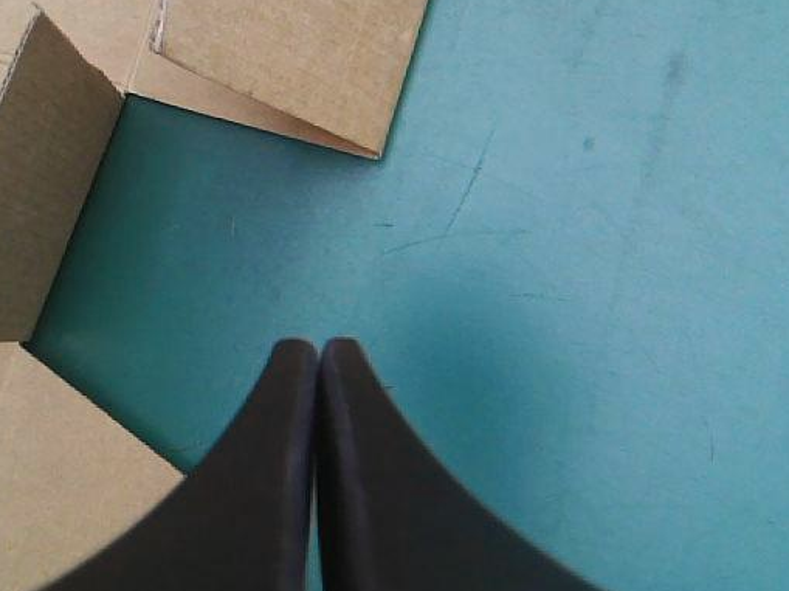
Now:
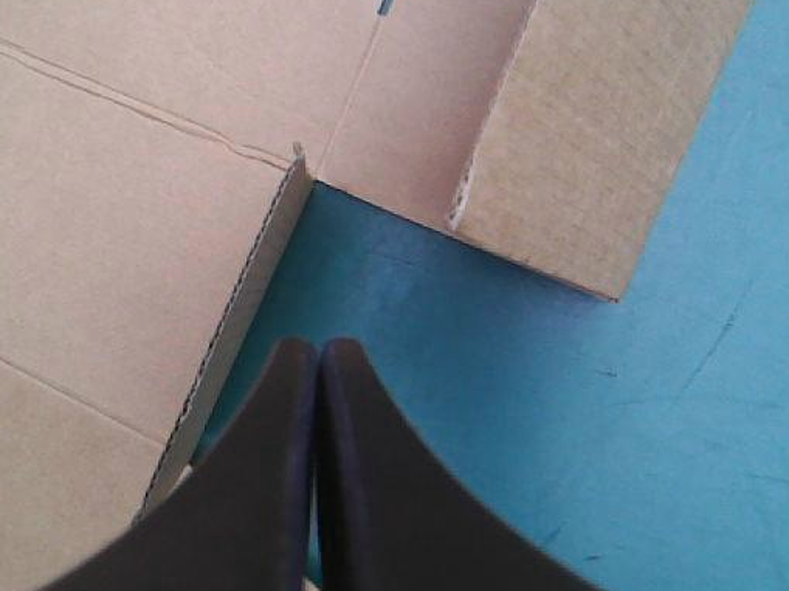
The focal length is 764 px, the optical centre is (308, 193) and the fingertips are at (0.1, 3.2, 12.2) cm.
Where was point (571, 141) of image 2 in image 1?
out of view
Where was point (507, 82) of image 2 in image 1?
out of view
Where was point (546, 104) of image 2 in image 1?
out of view
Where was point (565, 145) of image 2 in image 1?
out of view
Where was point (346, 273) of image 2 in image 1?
[161, 171]
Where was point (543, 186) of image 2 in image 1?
[252, 26]
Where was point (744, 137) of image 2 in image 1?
[476, 8]
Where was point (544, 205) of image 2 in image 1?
[258, 44]
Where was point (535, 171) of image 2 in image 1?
[239, 10]
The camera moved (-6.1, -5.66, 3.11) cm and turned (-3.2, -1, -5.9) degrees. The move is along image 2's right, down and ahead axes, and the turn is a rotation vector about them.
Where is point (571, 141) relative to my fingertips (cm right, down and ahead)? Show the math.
Same point in image 1: out of view, so can't triangulate
Depth by eye ~ 18.5 cm
Right of the camera = (x - centre x) * depth / focal length = (571 - 308) * 18.5 / 764 = 6.4 cm
Down from the camera = (y - centre y) * depth / focal length = (141 - 193) * 18.5 / 764 = -1.3 cm
From the fingertips = (right, down, depth) - fingertips = (6.4, -1.3, 18.5) - (0.1, 3.2, 12.2) = (6.3, -4.5, 6.3) cm
Between the fingers? no
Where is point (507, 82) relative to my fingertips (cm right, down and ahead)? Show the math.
Same point in image 1: out of view, so can't triangulate
Depth by eye ~ 16.0 cm
Right of the camera = (x - centre x) * depth / focal length = (507 - 308) * 16.0 / 764 = 4.2 cm
Down from the camera = (y - centre y) * depth / focal length = (82 - 193) * 16.0 / 764 = -2.3 cm
From the fingertips = (right, down, depth) - fingertips = (4.2, -2.3, 16.0) - (0.1, 3.2, 12.2) = (4.1, -5.5, 3.8) cm
Between the fingers? no
